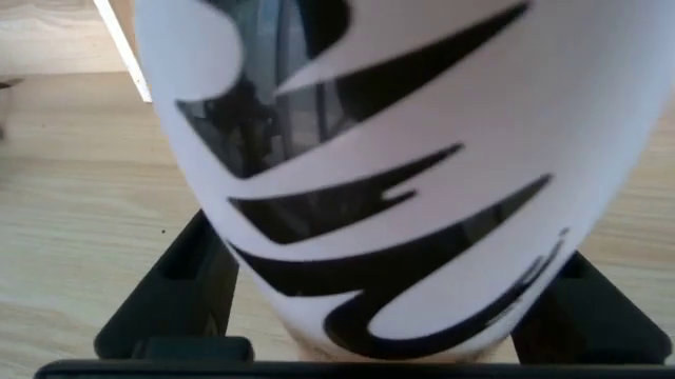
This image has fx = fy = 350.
- deeper object, the point at column 651, row 356 vs the point at column 83, row 22: The point at column 83, row 22.
- the point at column 41, row 67 or the point at column 102, row 257 farther away: The point at column 41, row 67.
- camera-to-point at column 107, row 228 distance: 257 millimetres.
- the point at column 36, row 236 distance to camera: 261 millimetres.
